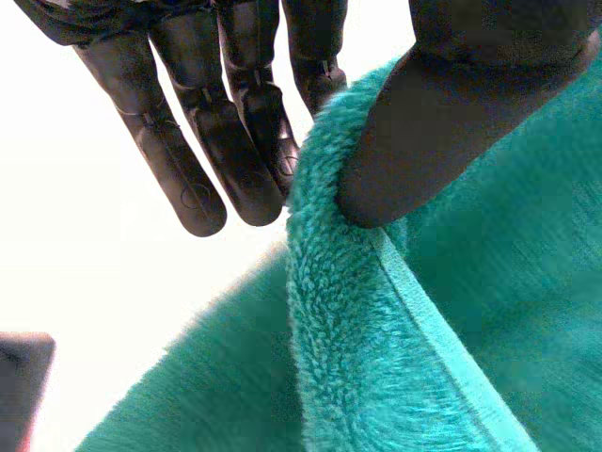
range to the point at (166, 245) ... 59.6cm.
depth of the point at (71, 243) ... 55.0cm.
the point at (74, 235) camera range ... 55.1cm.
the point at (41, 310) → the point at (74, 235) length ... 11.9cm.
